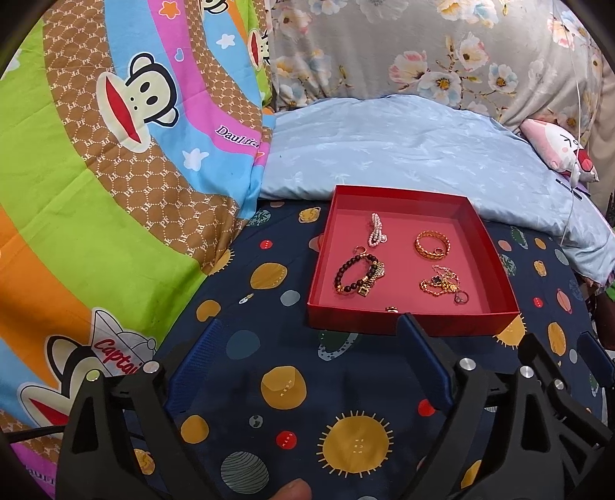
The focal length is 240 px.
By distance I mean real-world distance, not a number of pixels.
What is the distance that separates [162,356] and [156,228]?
0.178m

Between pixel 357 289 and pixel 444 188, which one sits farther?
pixel 444 188

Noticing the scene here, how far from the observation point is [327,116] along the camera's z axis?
781 millimetres

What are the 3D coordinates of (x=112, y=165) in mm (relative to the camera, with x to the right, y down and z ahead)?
(-293, -126, 247)

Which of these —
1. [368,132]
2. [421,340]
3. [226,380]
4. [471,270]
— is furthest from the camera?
[368,132]

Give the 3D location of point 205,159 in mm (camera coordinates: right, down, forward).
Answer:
(-204, -181, 416)

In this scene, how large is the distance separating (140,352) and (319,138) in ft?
2.052

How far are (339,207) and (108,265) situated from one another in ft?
1.210

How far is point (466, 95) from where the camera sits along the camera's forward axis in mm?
740

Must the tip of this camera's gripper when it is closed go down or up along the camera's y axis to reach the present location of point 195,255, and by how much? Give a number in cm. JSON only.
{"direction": "up", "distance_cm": 2.7}

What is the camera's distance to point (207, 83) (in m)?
0.466

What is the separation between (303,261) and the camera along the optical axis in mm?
334

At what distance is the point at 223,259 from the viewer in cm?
35.7

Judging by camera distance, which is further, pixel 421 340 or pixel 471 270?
pixel 471 270

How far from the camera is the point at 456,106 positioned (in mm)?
809

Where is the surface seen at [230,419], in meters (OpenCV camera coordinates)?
(-0.077, 0.168, 0.181)

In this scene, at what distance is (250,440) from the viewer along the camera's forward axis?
0.544ft

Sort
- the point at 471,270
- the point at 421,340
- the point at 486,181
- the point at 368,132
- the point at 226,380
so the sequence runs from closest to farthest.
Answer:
the point at 421,340, the point at 226,380, the point at 471,270, the point at 486,181, the point at 368,132

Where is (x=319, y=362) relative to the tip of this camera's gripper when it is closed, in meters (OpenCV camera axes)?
(0.012, 0.081, 0.093)

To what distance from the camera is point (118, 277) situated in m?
0.210

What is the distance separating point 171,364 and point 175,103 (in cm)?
50.2

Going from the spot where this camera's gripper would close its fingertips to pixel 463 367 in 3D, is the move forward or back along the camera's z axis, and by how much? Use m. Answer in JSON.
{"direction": "back", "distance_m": 0.071}

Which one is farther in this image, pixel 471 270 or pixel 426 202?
pixel 426 202

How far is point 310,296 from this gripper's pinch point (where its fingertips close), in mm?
100

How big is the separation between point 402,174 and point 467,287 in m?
0.263

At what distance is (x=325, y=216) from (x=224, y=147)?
28.4 cm

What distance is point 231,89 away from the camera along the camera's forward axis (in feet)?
1.732
